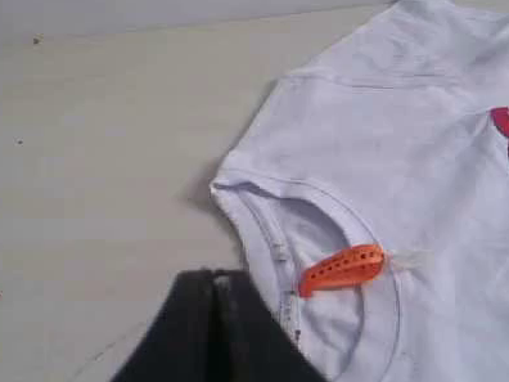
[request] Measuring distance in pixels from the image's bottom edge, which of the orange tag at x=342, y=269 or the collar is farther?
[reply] the collar
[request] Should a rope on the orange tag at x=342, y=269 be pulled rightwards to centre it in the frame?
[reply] no
